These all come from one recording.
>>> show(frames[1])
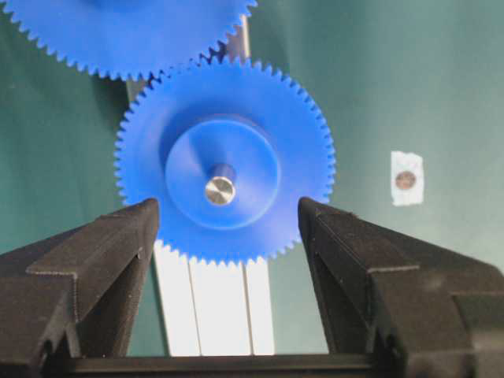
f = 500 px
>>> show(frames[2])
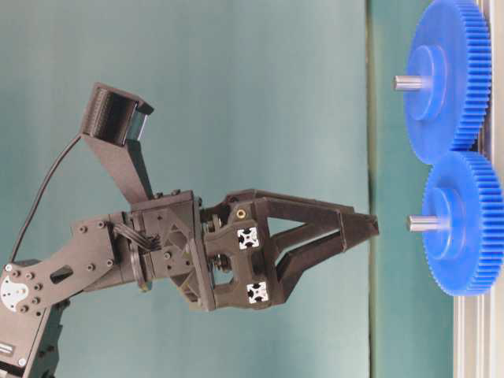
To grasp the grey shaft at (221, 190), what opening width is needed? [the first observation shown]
1.1 cm.
